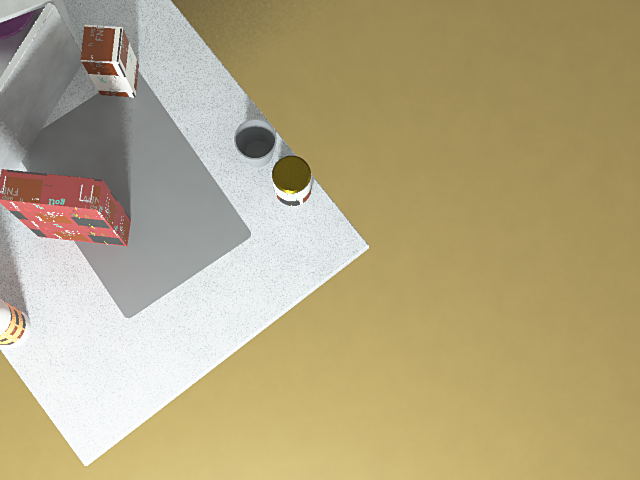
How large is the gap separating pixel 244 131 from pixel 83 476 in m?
1.11

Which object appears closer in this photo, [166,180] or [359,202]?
[166,180]

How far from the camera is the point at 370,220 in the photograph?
3089 millimetres

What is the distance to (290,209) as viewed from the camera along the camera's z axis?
7.732 feet

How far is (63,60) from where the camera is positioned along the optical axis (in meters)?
2.32

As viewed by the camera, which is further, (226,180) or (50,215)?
(226,180)

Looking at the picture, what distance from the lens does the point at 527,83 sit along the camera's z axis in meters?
3.16

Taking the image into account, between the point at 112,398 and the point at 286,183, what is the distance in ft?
1.72

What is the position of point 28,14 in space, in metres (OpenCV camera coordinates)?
(-0.582, -0.450, 2.406)

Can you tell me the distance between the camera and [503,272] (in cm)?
305.9

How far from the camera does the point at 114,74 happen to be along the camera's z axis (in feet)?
7.47

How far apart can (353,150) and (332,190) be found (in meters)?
0.12

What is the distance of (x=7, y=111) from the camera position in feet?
7.20

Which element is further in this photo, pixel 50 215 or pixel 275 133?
pixel 275 133

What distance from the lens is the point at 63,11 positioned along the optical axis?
233.6 centimetres

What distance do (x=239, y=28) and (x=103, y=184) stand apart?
123.5 cm

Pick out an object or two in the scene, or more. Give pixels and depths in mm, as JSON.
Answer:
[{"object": "can", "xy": [292, 180], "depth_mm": 2255}, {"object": "box", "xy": [109, 60], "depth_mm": 2208}]

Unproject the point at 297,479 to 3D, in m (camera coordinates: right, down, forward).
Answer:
(-0.055, 0.587, 2.957)
